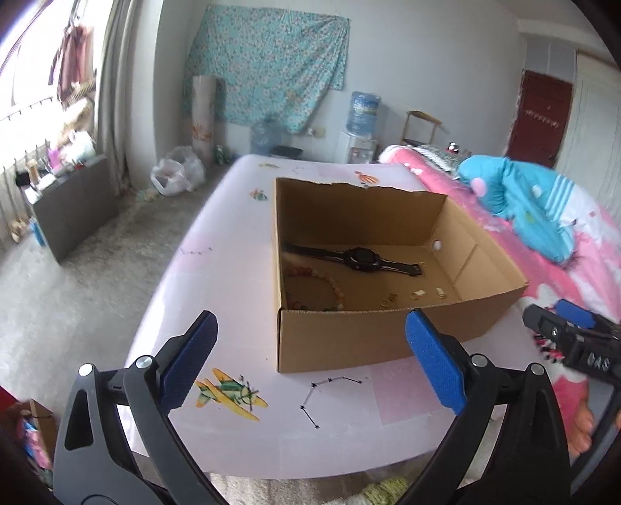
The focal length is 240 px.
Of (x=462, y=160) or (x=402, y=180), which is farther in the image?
(x=462, y=160)

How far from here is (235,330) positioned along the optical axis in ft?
0.819

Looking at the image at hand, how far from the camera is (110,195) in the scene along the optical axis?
3.403ft

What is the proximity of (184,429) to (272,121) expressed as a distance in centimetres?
206.8

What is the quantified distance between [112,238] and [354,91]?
6.716ft

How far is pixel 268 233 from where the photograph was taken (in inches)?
15.76

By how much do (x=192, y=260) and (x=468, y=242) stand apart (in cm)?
42.9

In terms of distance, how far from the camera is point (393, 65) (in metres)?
1.577

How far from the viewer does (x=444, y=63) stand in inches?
60.17

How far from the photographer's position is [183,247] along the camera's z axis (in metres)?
0.343

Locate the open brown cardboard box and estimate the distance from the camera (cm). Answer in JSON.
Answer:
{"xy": [373, 338], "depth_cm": 18.8}

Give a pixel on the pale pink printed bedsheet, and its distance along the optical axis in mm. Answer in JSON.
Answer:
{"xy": [241, 241], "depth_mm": 374}

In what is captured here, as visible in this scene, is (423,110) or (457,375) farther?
(423,110)

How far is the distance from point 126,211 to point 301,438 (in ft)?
5.194

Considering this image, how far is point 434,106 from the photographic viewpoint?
6.031ft

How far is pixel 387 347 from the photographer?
210 mm

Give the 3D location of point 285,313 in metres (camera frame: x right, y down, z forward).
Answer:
(-0.017, 0.043, 0.150)

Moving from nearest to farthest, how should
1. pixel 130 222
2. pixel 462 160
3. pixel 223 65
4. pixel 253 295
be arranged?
pixel 253 295 < pixel 462 160 < pixel 130 222 < pixel 223 65

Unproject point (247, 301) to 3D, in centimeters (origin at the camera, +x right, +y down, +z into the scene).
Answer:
(-8.1, 6.7, 28.5)
